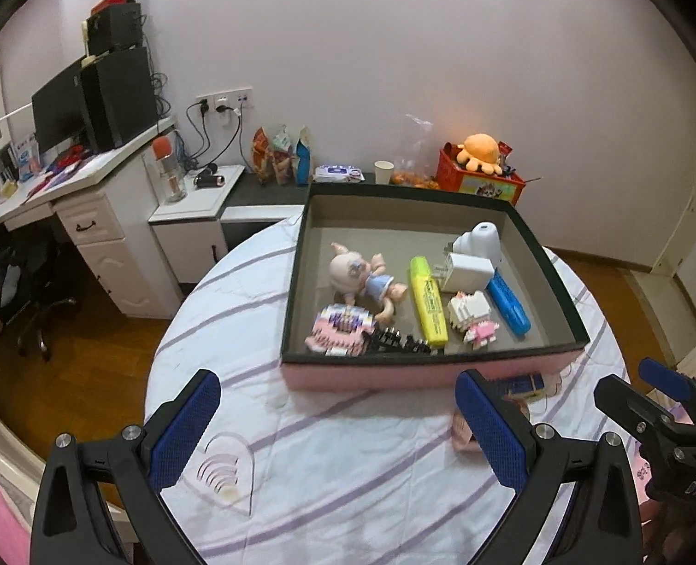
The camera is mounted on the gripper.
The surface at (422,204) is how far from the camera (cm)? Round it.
approximately 36 cm

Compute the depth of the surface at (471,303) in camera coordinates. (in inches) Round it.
approximately 10 in

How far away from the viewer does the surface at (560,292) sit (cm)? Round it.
approximately 25 cm

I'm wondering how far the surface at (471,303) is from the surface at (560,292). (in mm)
approximately 113 mm

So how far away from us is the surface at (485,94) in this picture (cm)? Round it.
approximately 87 cm

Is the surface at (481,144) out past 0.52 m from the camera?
yes

